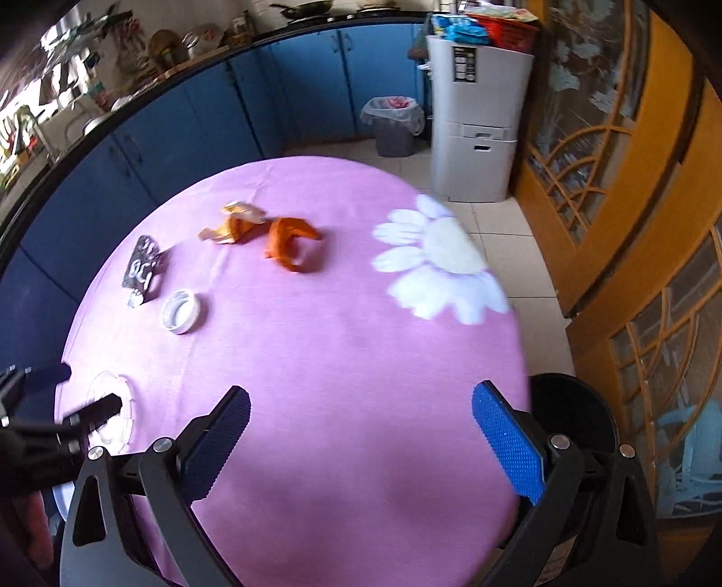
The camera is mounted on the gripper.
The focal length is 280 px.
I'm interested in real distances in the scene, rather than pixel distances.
Input: What distance is there between point 383,519 and point 477,215?
Output: 1109 mm
Input: Looking at this photo, is the round desk @ 343,352 or point 175,110 farther from where the picture was taken? Answer "NOT_FOUND" if you can't see it.
Output: point 175,110
Input: Where in the image can you see a black bin? Answer "NOT_FOUND" if you can't see it.
Output: 578,407
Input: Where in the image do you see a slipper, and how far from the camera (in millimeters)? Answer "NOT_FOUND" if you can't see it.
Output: NOT_FOUND
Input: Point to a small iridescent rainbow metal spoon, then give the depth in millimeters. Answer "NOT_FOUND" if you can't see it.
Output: NOT_FOUND
